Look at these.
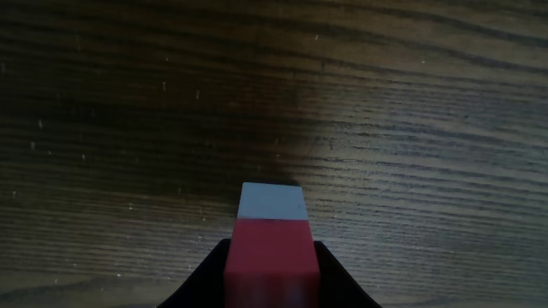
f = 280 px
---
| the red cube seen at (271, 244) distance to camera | 0.086 metres |
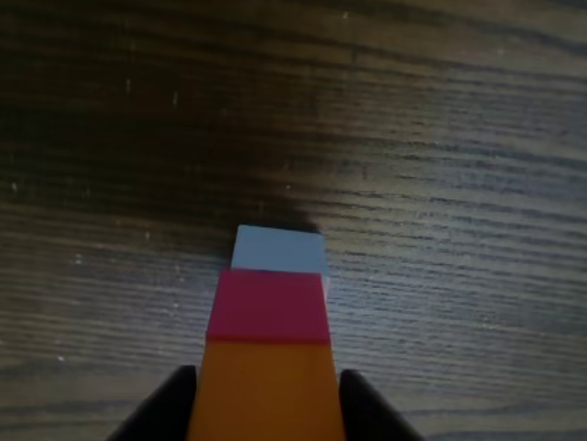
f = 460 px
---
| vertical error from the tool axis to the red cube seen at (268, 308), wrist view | 0.013 metres up |
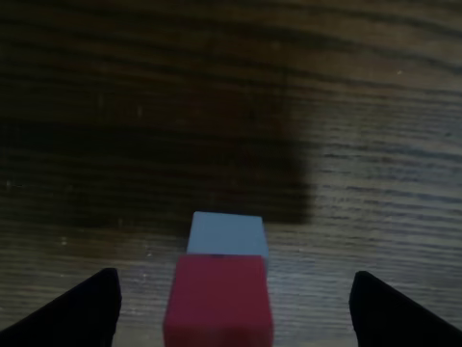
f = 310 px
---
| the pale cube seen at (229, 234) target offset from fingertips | 0.002 metres to the left, then 0.009 metres up, then 0.016 metres forward |
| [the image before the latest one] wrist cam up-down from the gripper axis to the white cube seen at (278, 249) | 0.011 metres up |
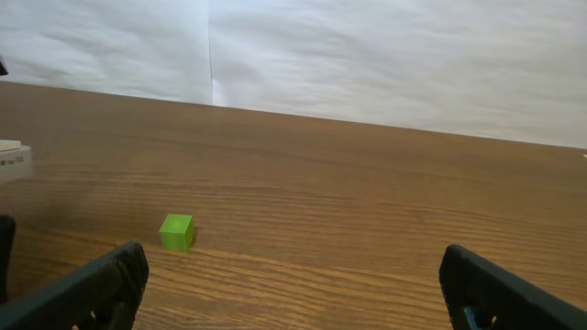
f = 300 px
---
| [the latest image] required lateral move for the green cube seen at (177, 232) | left |
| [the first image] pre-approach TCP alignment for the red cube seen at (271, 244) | 0.001 metres to the right, then 0.011 metres up |
